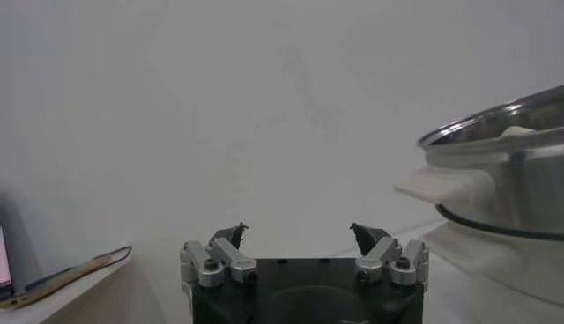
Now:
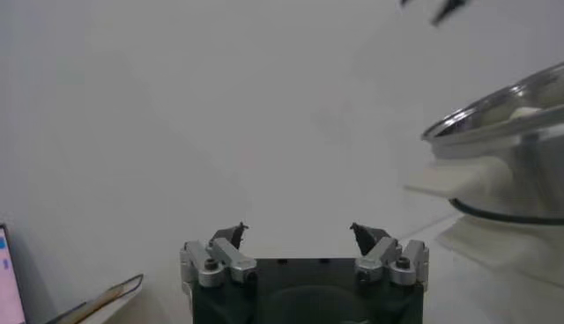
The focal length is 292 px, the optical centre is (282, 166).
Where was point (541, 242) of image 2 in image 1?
[513, 252]
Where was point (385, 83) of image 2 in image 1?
[388, 85]
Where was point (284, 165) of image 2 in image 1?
[280, 154]
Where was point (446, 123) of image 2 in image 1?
[441, 133]
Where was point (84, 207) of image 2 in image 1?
[78, 175]
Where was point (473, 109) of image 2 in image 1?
[468, 122]
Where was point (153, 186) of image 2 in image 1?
[150, 161]
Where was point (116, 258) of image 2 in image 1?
[106, 228]
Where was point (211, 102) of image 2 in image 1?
[216, 85]
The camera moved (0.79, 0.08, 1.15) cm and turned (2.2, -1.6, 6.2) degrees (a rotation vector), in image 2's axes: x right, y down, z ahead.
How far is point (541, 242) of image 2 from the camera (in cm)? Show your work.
Same point in image 1: (513, 252)
Lens distortion: small
With the camera's turn undone = (513, 252) rotated by (-2.2, 1.6, -6.2) degrees = (538, 240)
Shift in x = 538 - 541 = -3 px, too small to triangulate
Estimated depth: about 19.7 cm
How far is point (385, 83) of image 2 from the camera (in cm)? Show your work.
Same point in image 1: (388, 85)
Lens distortion: small
With the camera's turn undone = (388, 85) rotated by (-2.2, 1.6, -6.2) degrees = (387, 85)
Shift in x = 387 - 385 = 2 px, too small to triangulate
Estimated depth: about 60.4 cm
